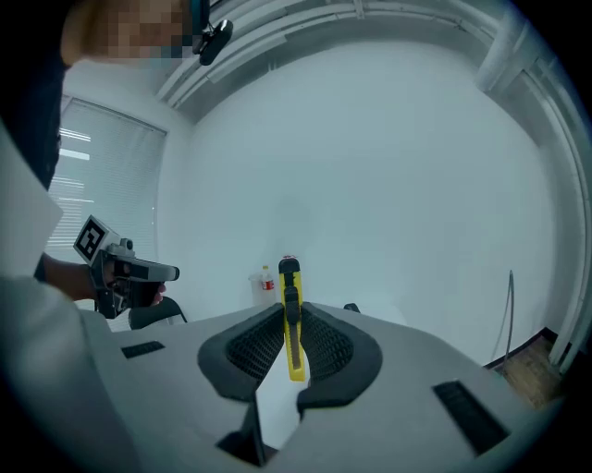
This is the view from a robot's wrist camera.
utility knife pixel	(292,318)
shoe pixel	shoe not visible
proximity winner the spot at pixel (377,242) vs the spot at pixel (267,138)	spot at pixel (377,242)
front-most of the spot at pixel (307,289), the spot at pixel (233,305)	spot at pixel (307,289)
